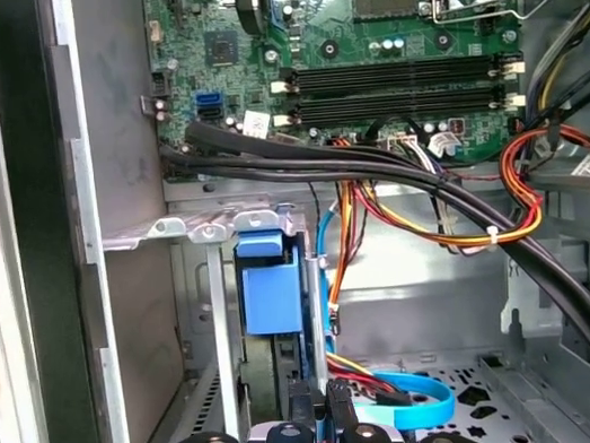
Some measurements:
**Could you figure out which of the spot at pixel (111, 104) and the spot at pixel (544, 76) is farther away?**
The spot at pixel (544, 76)

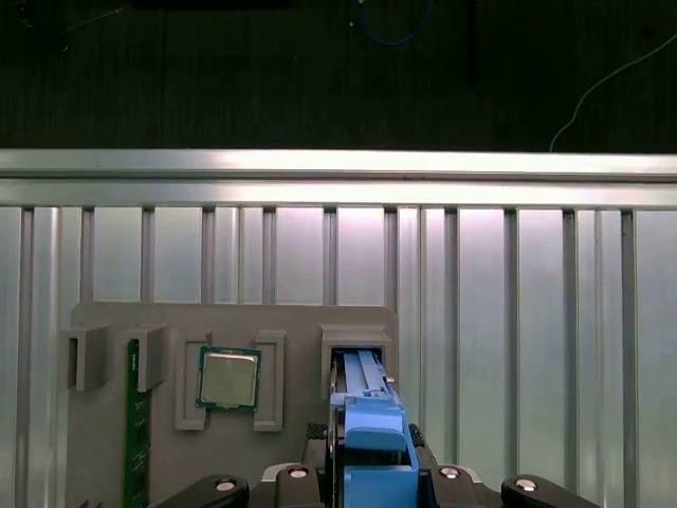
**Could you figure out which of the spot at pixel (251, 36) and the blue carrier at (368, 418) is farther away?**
The spot at pixel (251, 36)

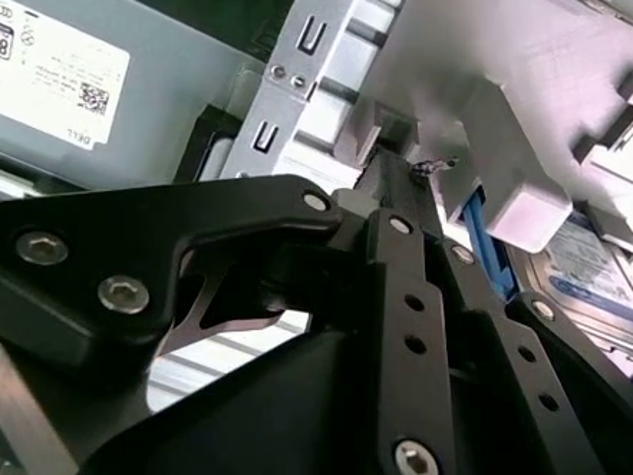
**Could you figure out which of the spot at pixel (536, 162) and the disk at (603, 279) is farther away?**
The disk at (603, 279)

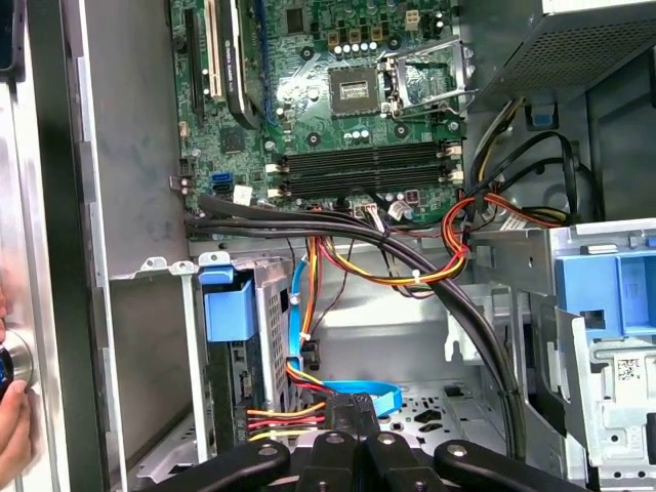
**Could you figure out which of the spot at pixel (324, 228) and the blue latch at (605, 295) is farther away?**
The spot at pixel (324, 228)

